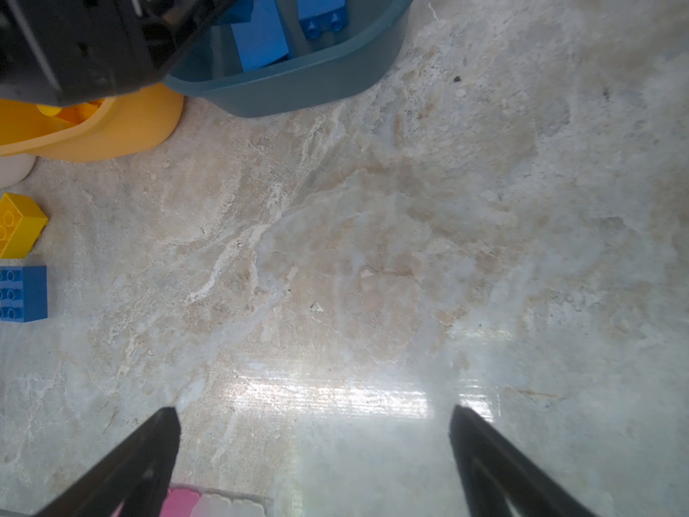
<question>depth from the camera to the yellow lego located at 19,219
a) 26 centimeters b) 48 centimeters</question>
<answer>a</answer>
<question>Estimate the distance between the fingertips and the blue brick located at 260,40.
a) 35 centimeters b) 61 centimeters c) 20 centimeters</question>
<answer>c</answer>
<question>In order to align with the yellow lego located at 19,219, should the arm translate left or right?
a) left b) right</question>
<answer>a</answer>
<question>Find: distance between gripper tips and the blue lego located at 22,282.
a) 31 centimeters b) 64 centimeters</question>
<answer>a</answer>
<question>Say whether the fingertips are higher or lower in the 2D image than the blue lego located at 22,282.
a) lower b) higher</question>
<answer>a</answer>
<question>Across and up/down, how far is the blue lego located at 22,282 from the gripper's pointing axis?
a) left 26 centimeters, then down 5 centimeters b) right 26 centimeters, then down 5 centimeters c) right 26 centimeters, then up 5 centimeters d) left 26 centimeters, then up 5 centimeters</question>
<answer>a</answer>
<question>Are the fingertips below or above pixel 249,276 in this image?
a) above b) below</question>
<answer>b</answer>
